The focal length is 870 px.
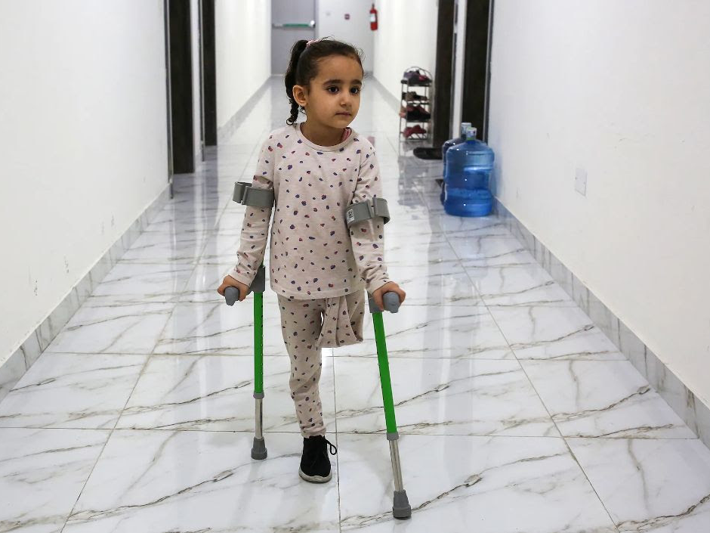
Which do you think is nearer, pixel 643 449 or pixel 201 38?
pixel 643 449

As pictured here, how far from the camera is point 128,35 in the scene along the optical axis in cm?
461

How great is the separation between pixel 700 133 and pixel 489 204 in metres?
2.99

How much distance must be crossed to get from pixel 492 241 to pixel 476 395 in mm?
2158

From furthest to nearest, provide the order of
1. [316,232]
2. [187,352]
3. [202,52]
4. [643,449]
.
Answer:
1. [202,52]
2. [187,352]
3. [643,449]
4. [316,232]

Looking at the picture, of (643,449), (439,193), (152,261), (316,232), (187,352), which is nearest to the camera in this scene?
(316,232)

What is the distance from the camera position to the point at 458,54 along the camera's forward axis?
6.54m

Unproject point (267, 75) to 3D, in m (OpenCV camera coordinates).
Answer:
(-1.73, -3.73, 16.99)

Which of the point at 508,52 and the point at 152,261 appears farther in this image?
the point at 508,52

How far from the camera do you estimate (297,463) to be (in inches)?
93.6

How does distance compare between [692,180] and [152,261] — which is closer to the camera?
[692,180]

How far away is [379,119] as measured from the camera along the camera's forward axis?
10.7 meters

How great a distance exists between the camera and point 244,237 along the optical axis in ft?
6.86

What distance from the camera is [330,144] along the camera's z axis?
2.03 m

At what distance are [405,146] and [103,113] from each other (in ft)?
15.6

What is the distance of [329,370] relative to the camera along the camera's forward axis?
9.97 ft

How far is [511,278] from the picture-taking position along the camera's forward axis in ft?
13.7

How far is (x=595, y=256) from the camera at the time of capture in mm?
3592

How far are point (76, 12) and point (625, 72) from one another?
223 centimetres

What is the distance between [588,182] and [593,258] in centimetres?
35

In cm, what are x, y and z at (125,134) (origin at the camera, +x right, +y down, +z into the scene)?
(-122, -70, 458)

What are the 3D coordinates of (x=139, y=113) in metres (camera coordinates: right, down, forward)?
(-1.23, -0.87, 4.93)

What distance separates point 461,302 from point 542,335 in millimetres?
476
